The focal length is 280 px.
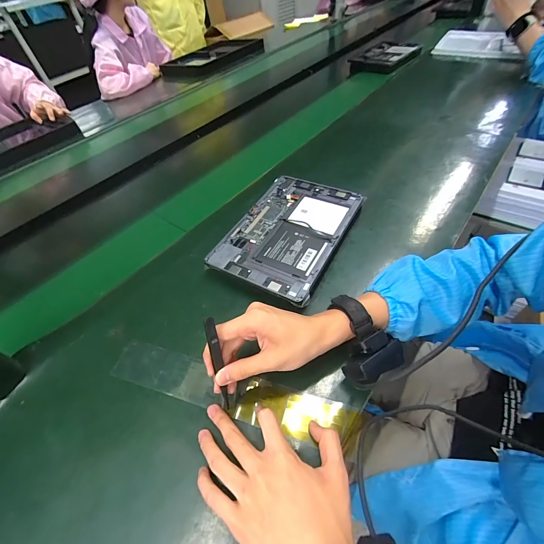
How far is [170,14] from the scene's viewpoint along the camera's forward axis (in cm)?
165.2

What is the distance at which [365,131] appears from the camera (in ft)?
2.247

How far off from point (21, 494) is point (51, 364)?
0.450 feet

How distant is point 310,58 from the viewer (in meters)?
1.259

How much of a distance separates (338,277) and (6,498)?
45.6cm

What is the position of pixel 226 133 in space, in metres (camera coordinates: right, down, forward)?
(-0.162, -0.496, 1.013)

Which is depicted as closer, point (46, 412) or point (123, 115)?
point (46, 412)

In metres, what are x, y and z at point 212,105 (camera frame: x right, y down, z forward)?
(-0.254, -0.711, 1.204)

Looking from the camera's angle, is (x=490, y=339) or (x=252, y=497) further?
(x=490, y=339)

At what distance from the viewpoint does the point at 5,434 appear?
321 millimetres

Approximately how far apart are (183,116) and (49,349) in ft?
3.764

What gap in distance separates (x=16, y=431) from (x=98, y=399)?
8.9 cm

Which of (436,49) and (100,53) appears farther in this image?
(100,53)

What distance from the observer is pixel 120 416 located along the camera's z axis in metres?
0.326

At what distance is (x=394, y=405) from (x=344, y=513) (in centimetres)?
31.4

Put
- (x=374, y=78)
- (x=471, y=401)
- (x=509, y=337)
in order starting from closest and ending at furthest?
(x=471, y=401) → (x=509, y=337) → (x=374, y=78)

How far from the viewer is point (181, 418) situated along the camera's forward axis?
1.040 feet

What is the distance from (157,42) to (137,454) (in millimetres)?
1805

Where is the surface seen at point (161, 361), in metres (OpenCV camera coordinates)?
(-0.142, 0.115, 0.363)

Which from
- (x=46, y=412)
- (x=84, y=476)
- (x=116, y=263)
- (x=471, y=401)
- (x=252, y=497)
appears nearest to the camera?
(x=252, y=497)

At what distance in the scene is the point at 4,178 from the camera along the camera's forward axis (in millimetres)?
836

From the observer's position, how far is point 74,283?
573mm

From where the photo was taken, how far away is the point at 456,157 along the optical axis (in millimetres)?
599
